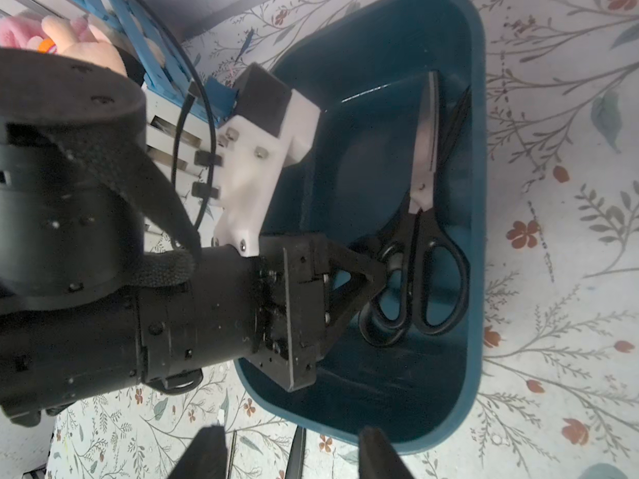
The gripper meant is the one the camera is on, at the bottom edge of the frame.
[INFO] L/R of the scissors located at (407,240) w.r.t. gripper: Right.
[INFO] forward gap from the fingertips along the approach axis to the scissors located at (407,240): 155 millimetres.
